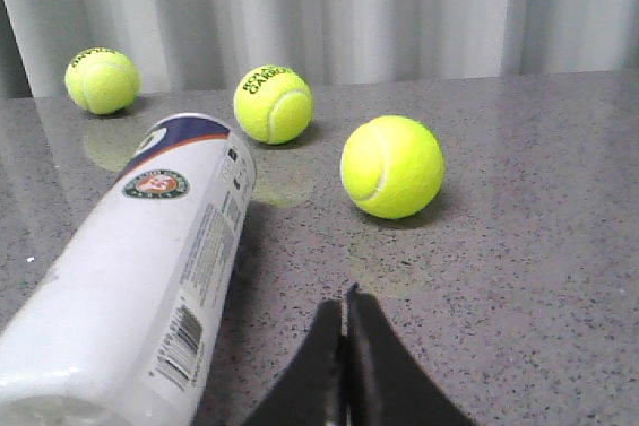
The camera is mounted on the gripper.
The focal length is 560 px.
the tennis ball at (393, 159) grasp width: 65 mm
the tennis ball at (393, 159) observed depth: 334 mm
